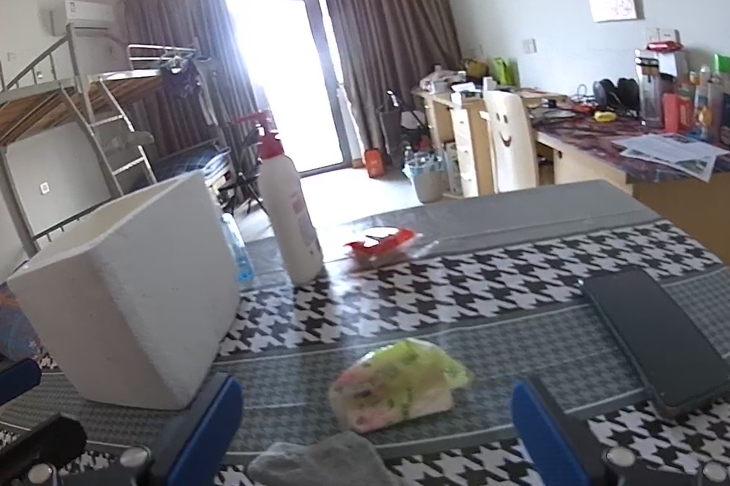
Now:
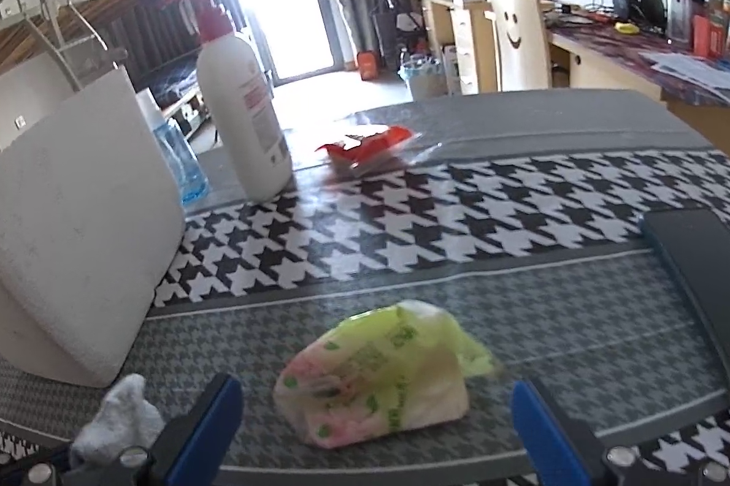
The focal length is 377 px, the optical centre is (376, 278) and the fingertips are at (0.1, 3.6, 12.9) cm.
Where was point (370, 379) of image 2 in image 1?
[390, 385]
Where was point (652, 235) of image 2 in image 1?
[589, 295]
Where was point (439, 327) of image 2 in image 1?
[433, 353]
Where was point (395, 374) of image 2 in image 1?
[406, 381]
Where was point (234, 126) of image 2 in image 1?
[284, 226]
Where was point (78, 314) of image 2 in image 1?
[171, 350]
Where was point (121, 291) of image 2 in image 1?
[198, 339]
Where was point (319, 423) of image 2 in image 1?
[357, 416]
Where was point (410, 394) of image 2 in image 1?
[415, 395]
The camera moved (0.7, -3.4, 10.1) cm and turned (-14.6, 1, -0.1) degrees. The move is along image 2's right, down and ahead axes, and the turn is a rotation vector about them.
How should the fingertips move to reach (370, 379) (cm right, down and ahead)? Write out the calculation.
In image 1: (390, 385)
Lens distortion: small
Without the rotation = (390, 385) rotated by (14.6, -1, 0.1) degrees = (383, 286)
Parallax in y = 286 - 379 = -93 px
Pixels from centre = 286 - 278 = 8 px
Depth = (focal length · move down - pixels from centre · move ahead) / parallax = (377 · (-3.4) - 8 · 10.1) / (-93) = (-1281.8 - 80.8) / (-93) = -1362.6 / (-93) = 14.7 cm
Right of the camera = (x - centre x) · depth / focal length = (370 - 376) · 14.7 / 377 = -0.2 cm
Down from the camera = (y - centre y) · depth / focal length = (379 - 278) · 14.7 / 377 = 3.9 cm
Offset = (right, down, depth) - fingertips = (-0.2, 3.9, 14.7) - (0.1, 3.6, 12.9) = (-0.3, 0.3, 1.8) cm
Between the fingers? no
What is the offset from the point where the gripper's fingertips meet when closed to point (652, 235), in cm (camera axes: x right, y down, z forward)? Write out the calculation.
In image 1: (589, 295)
Lens distortion: too large to triangulate
Depth by eye ≈ 18.8 cm
Right of the camera ≈ 17.2 cm
Down from the camera ≈ -2.7 cm
Offset = (right, down, depth) - fingertips = (17.2, -2.7, 18.8) - (0.1, 3.6, 12.9) = (17.1, -6.3, 5.9) cm
Between the fingers? no
